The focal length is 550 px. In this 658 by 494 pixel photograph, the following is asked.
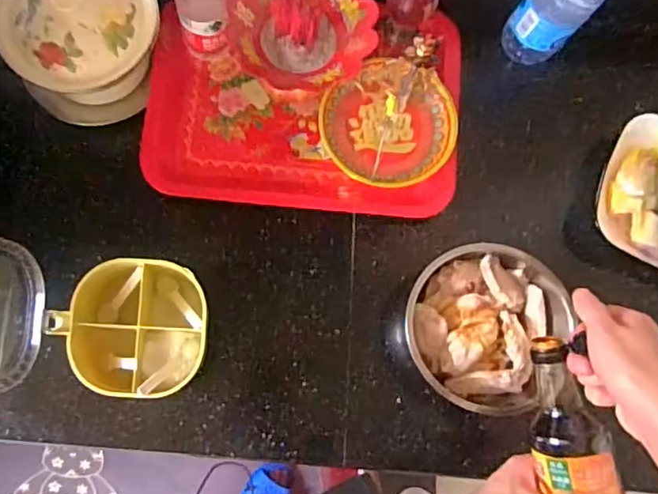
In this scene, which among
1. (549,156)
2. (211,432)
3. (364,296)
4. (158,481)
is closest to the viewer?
(211,432)

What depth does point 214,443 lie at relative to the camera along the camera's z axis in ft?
2.001

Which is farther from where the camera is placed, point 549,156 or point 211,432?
point 549,156

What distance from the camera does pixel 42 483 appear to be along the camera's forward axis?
1256 mm

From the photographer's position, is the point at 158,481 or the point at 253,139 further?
the point at 158,481

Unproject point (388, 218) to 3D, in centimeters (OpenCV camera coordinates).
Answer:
(6.7, -3.3, 68.9)

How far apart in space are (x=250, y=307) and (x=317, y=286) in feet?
0.279

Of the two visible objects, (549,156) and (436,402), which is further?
(549,156)

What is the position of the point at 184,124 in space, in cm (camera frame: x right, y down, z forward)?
(-18.5, -15.4, 68.1)

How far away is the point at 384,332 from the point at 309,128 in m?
0.267

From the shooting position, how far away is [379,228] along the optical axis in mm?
688

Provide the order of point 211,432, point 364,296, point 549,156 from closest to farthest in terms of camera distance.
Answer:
1. point 211,432
2. point 364,296
3. point 549,156

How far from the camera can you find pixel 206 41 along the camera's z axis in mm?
653

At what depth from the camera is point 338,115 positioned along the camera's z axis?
2.163ft

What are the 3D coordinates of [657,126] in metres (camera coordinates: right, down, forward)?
(0.376, -0.139, 0.713)

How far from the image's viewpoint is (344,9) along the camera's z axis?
645 mm

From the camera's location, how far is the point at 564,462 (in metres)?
0.486

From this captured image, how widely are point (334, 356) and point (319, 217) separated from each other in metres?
0.168

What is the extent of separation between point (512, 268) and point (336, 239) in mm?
198

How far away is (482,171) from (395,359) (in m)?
0.322

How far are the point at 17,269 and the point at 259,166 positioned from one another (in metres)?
0.307

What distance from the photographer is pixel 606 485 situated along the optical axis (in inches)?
19.17

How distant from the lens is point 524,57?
74.6cm
